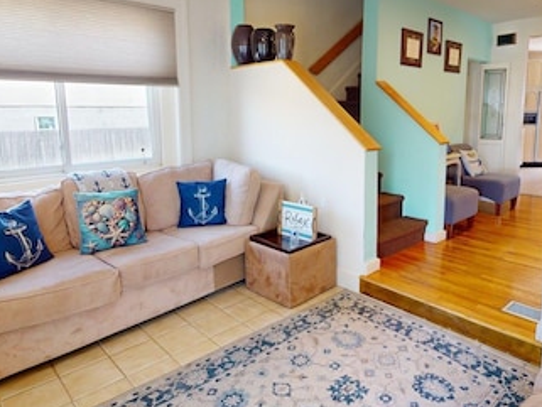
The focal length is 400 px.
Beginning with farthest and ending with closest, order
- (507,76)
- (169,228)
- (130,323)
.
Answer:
(507,76) > (169,228) > (130,323)

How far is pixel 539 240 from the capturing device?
355 cm

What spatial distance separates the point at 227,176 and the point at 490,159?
4.34 m

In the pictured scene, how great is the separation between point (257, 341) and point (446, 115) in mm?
3705

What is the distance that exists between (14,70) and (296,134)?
1937mm

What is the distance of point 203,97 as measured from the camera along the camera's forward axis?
3608 mm

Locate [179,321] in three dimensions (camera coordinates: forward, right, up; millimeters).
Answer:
(2735, -554, -731)

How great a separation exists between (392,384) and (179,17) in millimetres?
3082

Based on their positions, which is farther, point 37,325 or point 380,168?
point 380,168

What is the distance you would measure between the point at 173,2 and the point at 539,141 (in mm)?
7918

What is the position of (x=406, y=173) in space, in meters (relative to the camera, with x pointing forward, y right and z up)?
(3.77, 1.33, 0.31)

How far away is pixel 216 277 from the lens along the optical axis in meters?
2.99

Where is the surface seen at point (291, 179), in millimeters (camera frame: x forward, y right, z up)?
(3286, 185, 208)

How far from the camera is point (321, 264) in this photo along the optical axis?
2.88 meters

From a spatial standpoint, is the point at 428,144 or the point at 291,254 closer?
the point at 291,254

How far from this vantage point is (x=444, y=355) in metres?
2.15

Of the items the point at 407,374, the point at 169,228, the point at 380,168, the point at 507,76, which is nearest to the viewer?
the point at 407,374

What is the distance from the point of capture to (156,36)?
3277 mm

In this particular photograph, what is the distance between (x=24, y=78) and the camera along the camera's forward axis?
2811 mm

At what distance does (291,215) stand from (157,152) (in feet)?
4.56

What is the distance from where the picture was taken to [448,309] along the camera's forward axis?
2405 mm

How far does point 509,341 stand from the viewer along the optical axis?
2109 mm

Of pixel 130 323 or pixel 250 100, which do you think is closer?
pixel 130 323
